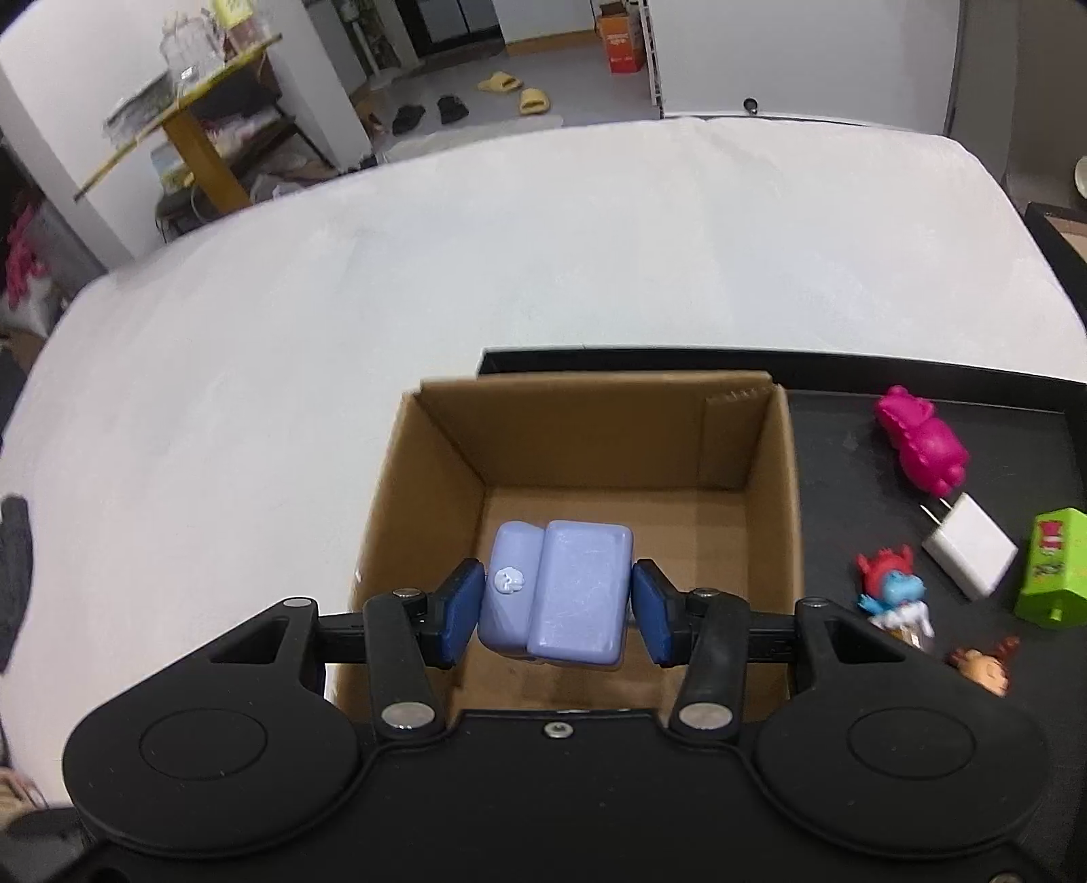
### Suppose someone pokes the charger so it slides right in the picture; does it go toward the centre or away from the centre of the frame?
Away from the centre.

### In this frame rotated by 180 degrees, is the lilac block at <583, 583> to the left or right of the charger?
Right.

### Suppose a camera move to centre the tray at <847, 461> is too large. Which side of centre will the tray at <847, 461> end up on, right or left?
Left.

